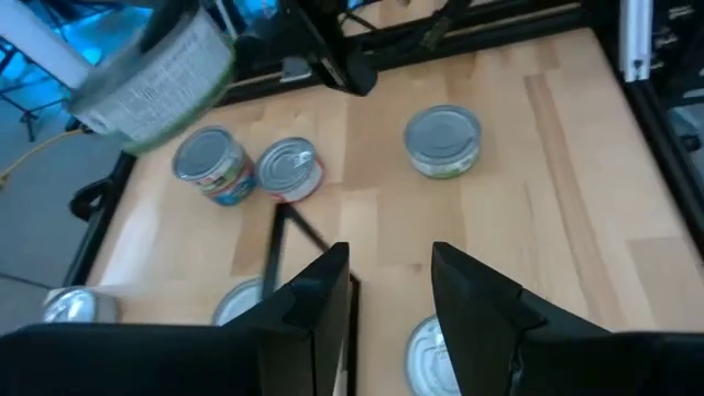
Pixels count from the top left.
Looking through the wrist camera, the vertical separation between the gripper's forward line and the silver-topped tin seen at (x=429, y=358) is 17 cm down.
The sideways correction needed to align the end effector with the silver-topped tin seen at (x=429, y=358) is 5 cm right.
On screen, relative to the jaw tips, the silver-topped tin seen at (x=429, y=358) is lower.
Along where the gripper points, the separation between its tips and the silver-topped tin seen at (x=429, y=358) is 14 cm.
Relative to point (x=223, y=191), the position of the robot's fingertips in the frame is lower.
